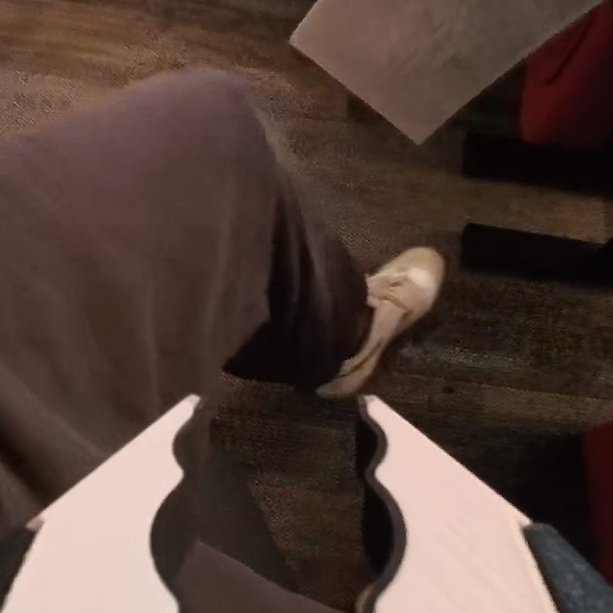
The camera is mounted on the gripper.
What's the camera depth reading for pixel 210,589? around 0.207 metres
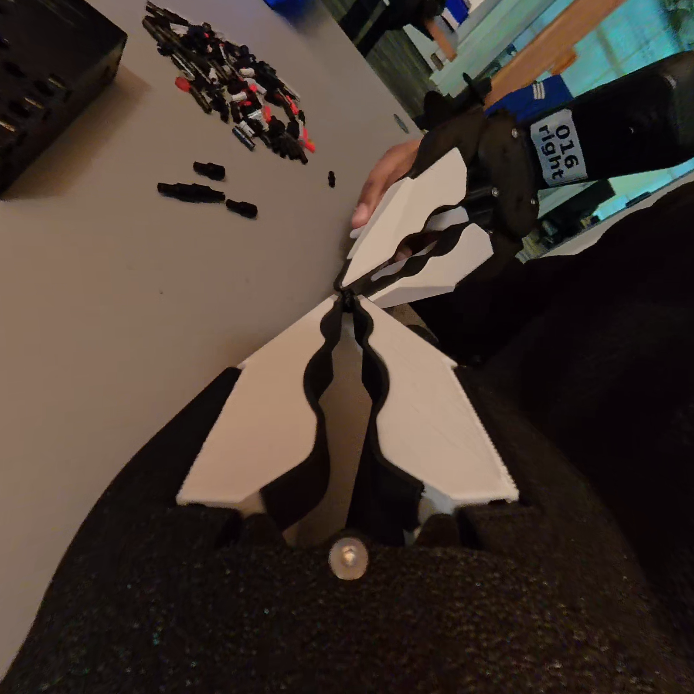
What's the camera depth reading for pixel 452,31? around 1.765 metres
